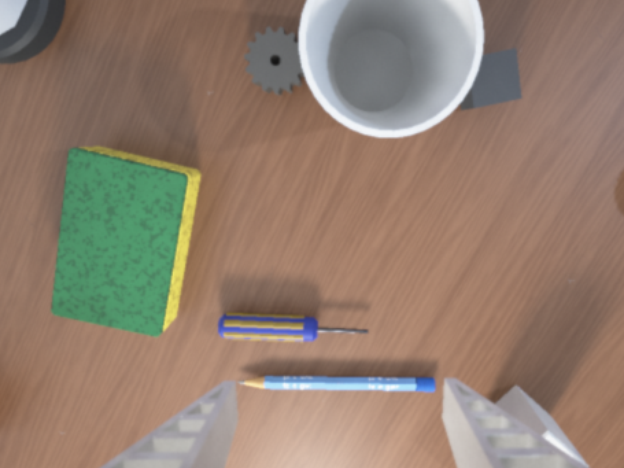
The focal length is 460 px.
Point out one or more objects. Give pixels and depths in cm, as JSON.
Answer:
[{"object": "block", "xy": [494, 81], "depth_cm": 26.9}, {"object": "cup", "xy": [391, 39], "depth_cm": 29.0}, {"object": "screwdriver", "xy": [273, 327], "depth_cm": 32.4}, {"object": "gear", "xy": [270, 54], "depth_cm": 28.2}, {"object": "sponge", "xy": [122, 239], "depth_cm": 29.9}, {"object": "pencil", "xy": [343, 383], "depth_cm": 33.9}]

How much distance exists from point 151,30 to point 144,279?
160mm

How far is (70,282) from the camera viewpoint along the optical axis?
0.307m

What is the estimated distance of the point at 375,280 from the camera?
13.01 inches

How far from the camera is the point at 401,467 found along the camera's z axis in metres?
0.363

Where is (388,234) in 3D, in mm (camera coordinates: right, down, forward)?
(55, 0, 322)

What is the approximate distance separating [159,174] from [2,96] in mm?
126

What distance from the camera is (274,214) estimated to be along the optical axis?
1.062ft

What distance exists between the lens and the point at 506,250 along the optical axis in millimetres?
320

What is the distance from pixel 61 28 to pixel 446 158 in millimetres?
265

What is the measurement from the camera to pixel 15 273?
34.4 centimetres

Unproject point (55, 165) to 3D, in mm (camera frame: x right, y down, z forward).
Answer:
(-174, -47, 325)

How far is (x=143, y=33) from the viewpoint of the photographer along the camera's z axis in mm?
302

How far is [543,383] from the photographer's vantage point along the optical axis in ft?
1.120

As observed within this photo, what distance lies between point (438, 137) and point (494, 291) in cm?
12.0
